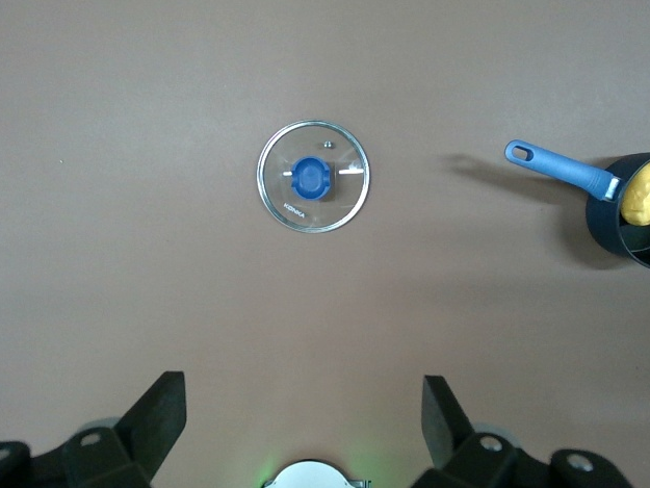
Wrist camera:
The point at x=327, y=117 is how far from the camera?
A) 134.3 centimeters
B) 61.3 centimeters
B
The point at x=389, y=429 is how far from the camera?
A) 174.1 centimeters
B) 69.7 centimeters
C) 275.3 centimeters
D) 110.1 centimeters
B
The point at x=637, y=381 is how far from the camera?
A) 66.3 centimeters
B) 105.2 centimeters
A
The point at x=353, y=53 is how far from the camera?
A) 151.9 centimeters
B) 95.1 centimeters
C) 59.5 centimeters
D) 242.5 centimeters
C
